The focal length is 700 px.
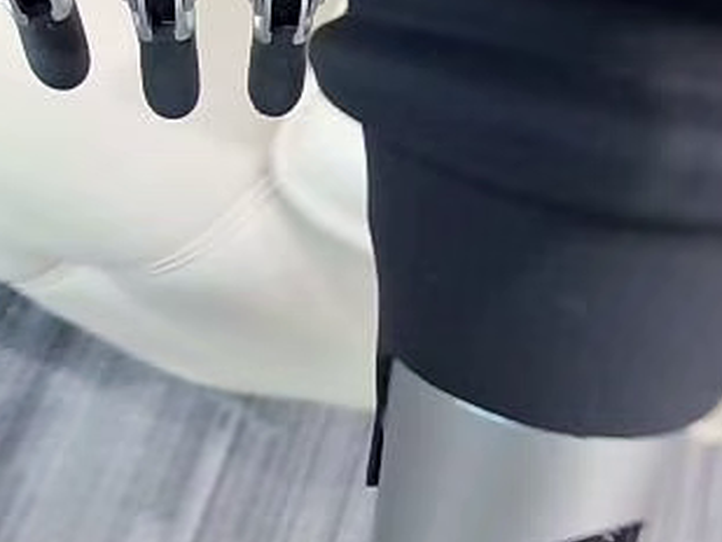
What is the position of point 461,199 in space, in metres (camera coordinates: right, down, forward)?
(0.009, -0.006, 0.062)

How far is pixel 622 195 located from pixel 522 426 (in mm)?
24

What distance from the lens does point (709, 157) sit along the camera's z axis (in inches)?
2.09

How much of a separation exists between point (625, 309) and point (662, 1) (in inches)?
0.98

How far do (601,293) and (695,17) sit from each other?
0.022 meters

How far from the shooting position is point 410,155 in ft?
0.206

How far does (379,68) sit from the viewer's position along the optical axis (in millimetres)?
62

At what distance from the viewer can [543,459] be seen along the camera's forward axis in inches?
2.68

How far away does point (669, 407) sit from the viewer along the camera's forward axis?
6.8 centimetres

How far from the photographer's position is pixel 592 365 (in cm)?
6.4

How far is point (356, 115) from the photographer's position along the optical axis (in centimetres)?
6.7

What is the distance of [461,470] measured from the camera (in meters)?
0.072

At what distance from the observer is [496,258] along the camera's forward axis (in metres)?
0.061

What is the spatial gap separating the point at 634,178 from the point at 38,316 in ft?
2.165

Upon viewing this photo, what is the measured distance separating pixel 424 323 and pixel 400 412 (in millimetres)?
12

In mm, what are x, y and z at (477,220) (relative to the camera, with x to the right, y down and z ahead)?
(10, -4, 61)

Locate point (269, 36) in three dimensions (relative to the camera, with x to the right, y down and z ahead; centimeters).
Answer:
(-2.1, -5.4, 15.6)
